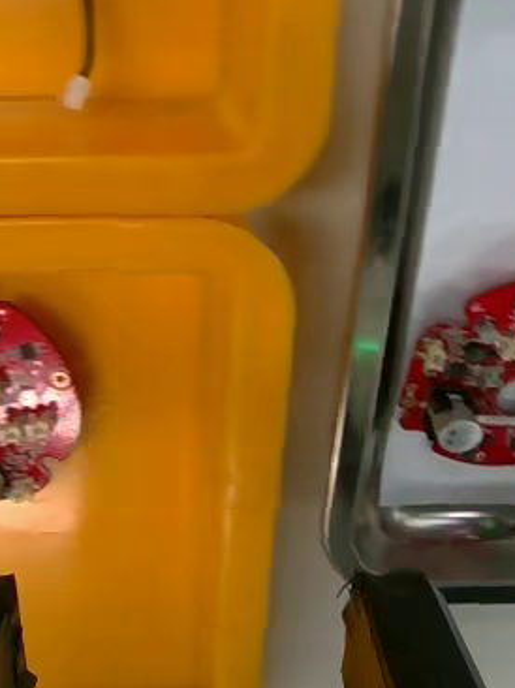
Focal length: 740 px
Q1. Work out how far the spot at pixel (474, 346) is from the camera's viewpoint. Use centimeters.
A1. 27.2

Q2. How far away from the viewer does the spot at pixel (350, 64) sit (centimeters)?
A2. 23.5

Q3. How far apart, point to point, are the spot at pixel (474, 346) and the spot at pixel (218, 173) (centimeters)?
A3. 13.4

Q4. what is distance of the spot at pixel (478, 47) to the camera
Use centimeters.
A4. 23.5

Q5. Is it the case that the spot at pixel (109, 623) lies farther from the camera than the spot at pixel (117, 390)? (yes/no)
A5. yes

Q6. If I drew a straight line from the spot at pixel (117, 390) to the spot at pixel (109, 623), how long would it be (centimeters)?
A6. 11.5

